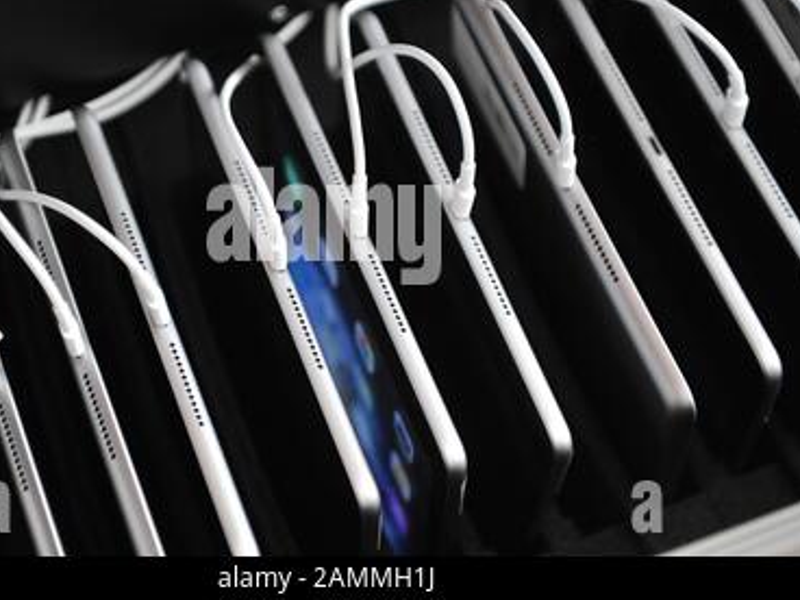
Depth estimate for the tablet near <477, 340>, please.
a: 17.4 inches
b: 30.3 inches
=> b
